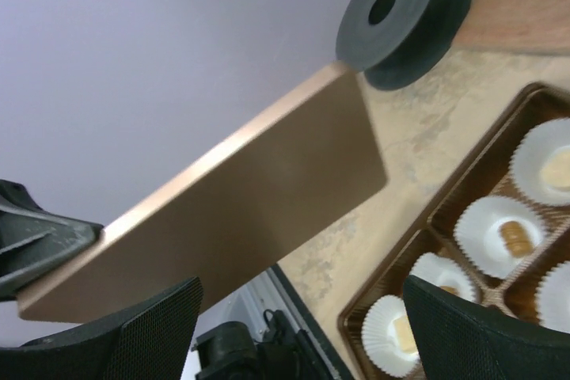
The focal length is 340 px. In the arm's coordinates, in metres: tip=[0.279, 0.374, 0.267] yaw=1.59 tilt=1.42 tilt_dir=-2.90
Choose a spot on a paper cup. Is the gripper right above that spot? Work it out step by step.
Paper cup: at (559, 134)
Spot straight below the gripper: (560, 335)
Offset right in the picture ≈ 0.069 m
Offset up in the picture ≈ 0.146 m
Picture right, in the arm's axes = (cos(yaw), sin(yaw)) = (cos(1.59), sin(1.59)) = (-0.019, 1.000)
Picture up, in the arm's axes = (-sin(yaw), cos(yaw)) = (-1.000, -0.019)
Move = offset right × picture right + offset up × picture up = 0.069 × (-0.019, 1.000) + 0.146 × (-1.000, -0.019) = (-0.147, 0.066) m
New position = tip + move = (0.279, 0.374) + (-0.147, 0.066) = (0.132, 0.440) m
Length of the move = √((-0.147)² + 0.066²) = 0.161 m
Lined up (within 0.02 m)? 0.161 ≥ 0.02, so no
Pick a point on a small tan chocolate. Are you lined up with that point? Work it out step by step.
Small tan chocolate: at (512, 231)
Spot straight below the gripper: (560, 335)
Offset right in the picture ≈ 0.002 m
Offset up in the picture ≈ 0.086 m
Picture right, in the arm's axes = (cos(yaw), sin(yaw)) = (cos(1.59), sin(1.59)) = (-0.019, 1.000)
Picture up, in the arm's axes = (-sin(yaw), cos(yaw)) = (-1.000, -0.019)
Move = offset right × picture right + offset up × picture up = 0.002 × (-0.019, 1.000) + 0.086 × (-1.000, -0.019) = (-0.086, 0.000) m
New position = tip + move = (0.279, 0.374) + (-0.086, 0.000) = (0.193, 0.374) m
Length of the move = √((-0.086)² + 0.000²) = 0.086 m
Lined up (within 0.02 m)? 0.086 ≥ 0.02, so no
